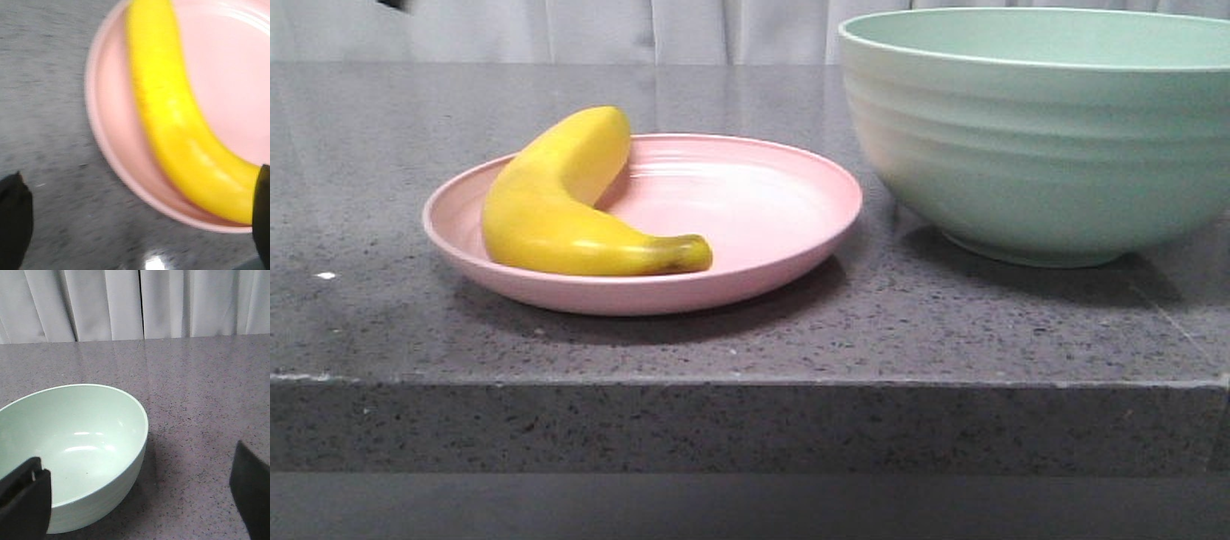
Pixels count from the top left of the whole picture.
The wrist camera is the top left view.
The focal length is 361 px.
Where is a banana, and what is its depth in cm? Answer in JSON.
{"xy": [171, 111], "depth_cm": 21.7}
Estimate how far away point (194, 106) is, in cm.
22.4
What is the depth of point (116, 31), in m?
0.259
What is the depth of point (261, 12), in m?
0.290
